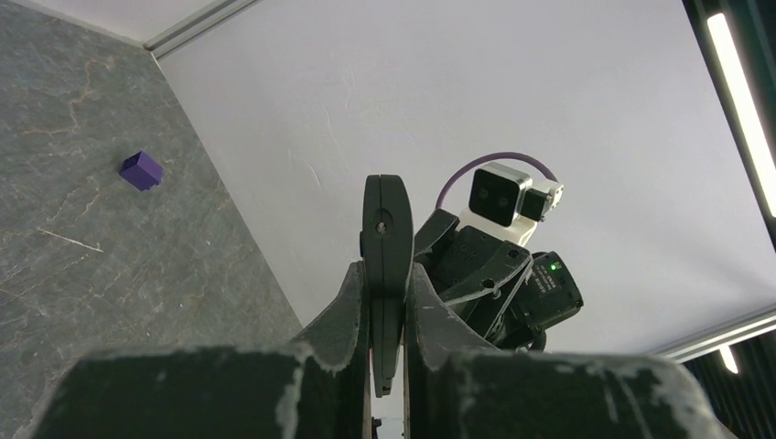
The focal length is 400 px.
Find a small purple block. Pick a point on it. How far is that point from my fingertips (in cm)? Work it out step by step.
Where the fingertips would meet: pixel (389, 270), depth ≈ 14.9 cm
Small purple block: pixel (141, 171), depth ≈ 53.7 cm
Ahead = object depth − fingertip depth = 53.7 − 14.9 = 38.8 cm
Right of the fingertips ≈ -34.4 cm
Down from the fingertips ≈ -8.6 cm
Distance = √(ahead² + right² + down²) = √(38.8² + (-34.4)² + (-8.6)²) = 52.6 cm
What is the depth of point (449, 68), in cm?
76.1
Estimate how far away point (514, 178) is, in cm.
30.6
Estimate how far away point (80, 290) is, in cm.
41.0
